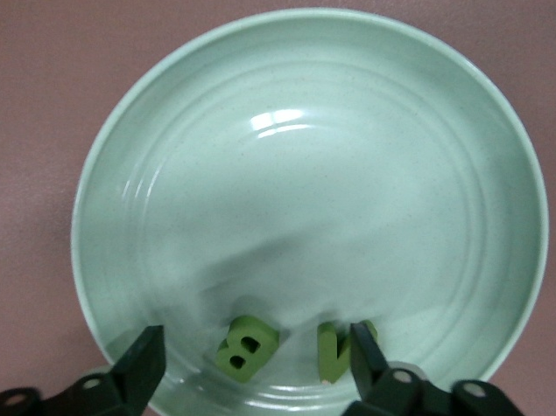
Prompt: Give me the range from the camera to the plate at (304, 156).
Response: About 15.3 cm.

Prompt: Give me the range from the camera to pixel (16, 197).
Response: About 15.7 cm.

Prompt: Give me the range from the camera to pixel (411, 128).
Response: About 14.9 cm.

Prompt: Give me the range from the camera to pixel (414, 308).
Response: About 16.9 cm.

